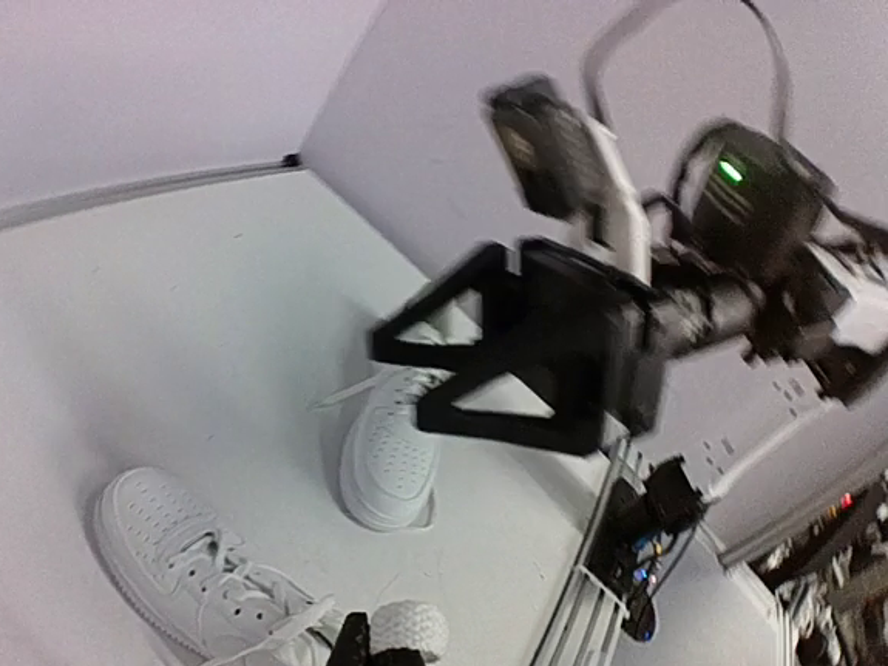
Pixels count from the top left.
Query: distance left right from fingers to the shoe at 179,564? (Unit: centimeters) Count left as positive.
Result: 12.6
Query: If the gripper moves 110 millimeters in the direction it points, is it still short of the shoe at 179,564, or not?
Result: Yep
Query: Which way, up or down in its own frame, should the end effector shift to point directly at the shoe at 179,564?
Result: down
